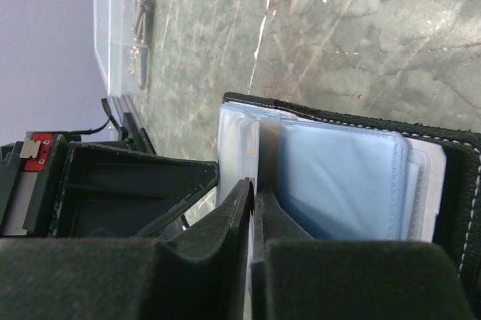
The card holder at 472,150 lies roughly 9.2 cm from the fingertips.
